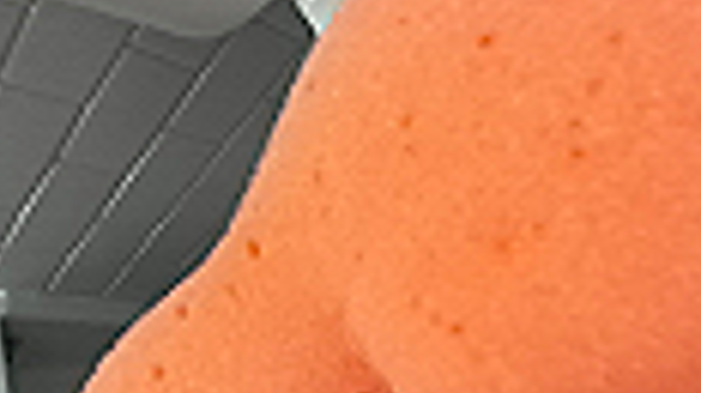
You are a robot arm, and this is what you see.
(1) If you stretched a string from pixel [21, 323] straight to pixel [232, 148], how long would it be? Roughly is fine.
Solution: Just about 36 centimetres.
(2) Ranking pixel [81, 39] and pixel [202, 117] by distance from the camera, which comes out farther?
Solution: Looks like pixel [202, 117].
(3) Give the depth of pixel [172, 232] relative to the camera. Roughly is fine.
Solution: Approximately 74 centimetres.
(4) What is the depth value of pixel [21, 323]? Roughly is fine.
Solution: I'd estimate 69 centimetres.
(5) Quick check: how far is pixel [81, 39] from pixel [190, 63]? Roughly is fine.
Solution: Best guess: 10 centimetres.
